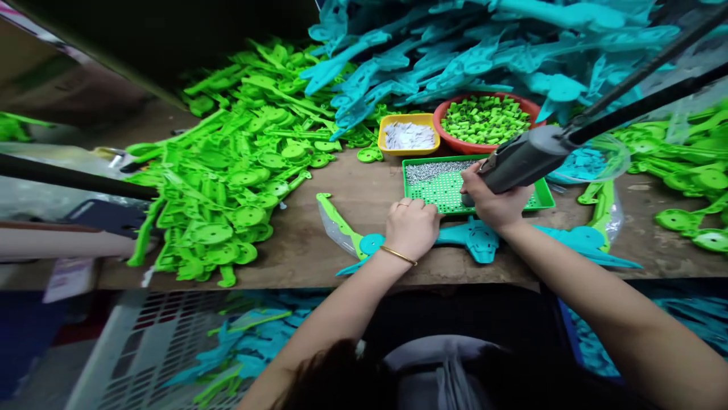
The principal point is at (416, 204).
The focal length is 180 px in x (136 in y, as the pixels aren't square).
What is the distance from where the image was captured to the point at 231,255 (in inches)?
11.86

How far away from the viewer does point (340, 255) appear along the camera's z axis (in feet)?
1.065

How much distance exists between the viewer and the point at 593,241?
0.277m

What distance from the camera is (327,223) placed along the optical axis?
1.070 ft

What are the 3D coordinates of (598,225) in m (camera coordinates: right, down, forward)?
(0.289, 0.044, 0.292)

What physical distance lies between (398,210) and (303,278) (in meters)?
0.239

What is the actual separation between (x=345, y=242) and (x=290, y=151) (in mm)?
273

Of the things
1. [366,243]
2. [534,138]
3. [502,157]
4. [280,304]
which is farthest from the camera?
[280,304]

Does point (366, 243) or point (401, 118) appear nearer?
point (366, 243)

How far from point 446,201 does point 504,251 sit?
0.150 metres

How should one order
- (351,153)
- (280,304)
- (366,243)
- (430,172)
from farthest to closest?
(280,304) → (351,153) → (430,172) → (366,243)

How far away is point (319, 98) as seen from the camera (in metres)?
0.405

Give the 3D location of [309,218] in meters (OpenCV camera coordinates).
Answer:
(-0.208, 0.035, 0.356)

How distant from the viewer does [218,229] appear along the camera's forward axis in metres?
0.301

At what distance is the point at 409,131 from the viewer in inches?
15.14

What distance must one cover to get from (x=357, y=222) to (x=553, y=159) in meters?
0.318

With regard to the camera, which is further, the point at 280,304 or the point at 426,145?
the point at 280,304

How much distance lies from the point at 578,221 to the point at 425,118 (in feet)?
1.292

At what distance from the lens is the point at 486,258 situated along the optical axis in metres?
0.278

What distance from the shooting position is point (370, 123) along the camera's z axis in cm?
41.4

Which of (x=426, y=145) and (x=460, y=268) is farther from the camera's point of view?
(x=426, y=145)

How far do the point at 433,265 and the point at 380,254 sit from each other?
0.113 m

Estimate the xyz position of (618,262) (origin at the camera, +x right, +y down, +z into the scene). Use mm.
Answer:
(294, 111, 268)
